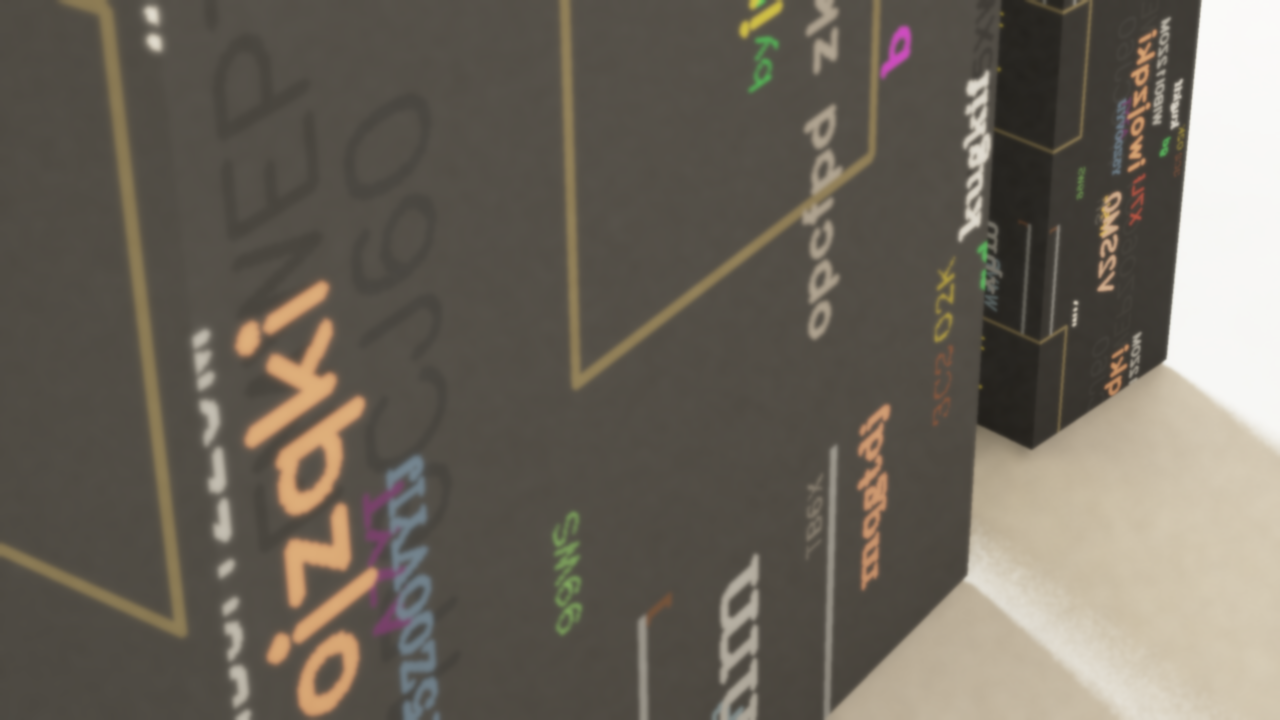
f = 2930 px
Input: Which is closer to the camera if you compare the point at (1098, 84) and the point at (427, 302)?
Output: The point at (427, 302)
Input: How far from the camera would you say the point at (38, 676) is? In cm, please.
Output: Around 31.9 cm
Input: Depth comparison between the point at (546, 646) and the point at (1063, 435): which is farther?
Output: The point at (1063, 435)
